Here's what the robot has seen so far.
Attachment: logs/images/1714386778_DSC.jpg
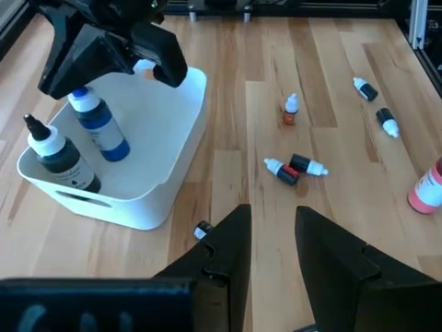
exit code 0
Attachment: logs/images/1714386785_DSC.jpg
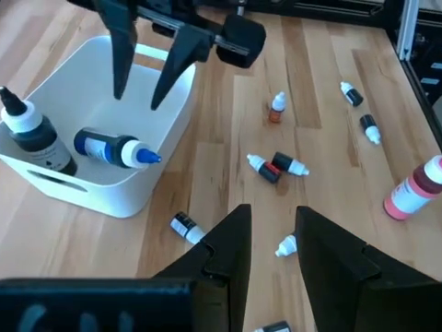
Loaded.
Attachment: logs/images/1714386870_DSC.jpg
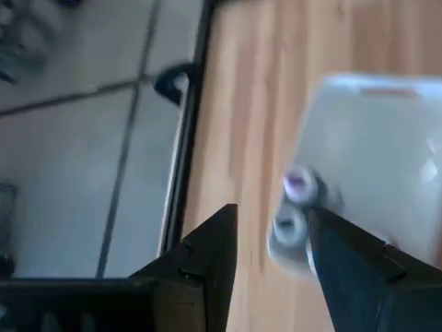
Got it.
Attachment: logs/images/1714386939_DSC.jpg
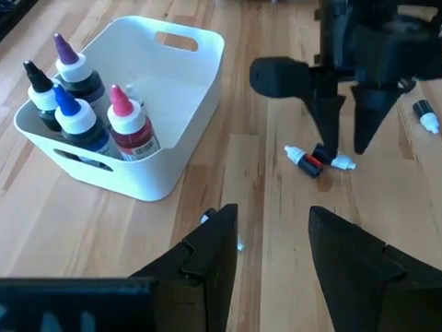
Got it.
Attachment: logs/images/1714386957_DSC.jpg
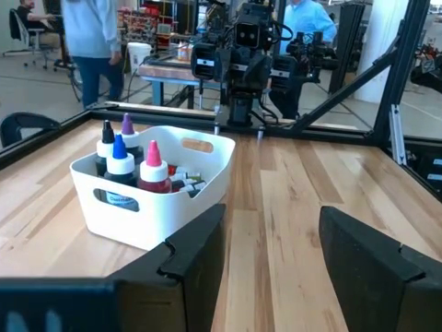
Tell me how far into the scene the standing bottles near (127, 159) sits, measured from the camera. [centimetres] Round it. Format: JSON {"result_cm": 33}
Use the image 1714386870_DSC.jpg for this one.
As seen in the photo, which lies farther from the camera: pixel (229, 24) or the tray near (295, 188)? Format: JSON {"result": "pixel (229, 24)"}
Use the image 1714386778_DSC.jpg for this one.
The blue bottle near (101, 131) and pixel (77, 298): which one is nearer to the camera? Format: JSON {"result": "pixel (77, 298)"}
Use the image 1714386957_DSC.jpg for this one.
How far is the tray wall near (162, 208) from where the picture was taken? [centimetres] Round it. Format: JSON {"result_cm": 32}
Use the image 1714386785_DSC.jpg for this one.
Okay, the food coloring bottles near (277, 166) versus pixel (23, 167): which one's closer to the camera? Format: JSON {"result": "pixel (23, 167)"}
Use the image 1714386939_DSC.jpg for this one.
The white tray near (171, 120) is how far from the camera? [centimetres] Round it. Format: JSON {"result_cm": 39}
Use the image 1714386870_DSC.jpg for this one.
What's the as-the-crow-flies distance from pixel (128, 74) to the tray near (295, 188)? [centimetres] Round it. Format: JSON {"result_cm": 226}
